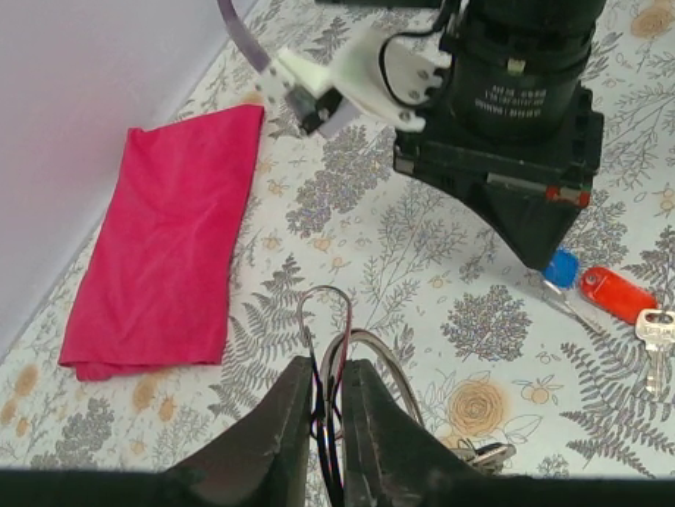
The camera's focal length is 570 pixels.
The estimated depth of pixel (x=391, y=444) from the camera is 0.09 m.
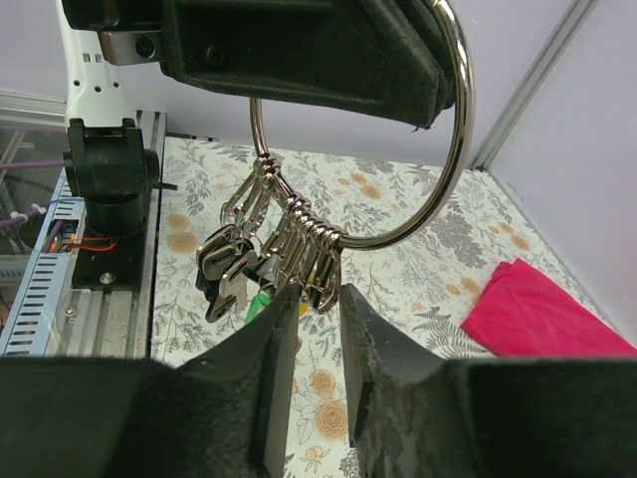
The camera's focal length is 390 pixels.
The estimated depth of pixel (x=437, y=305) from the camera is 0.56 m.
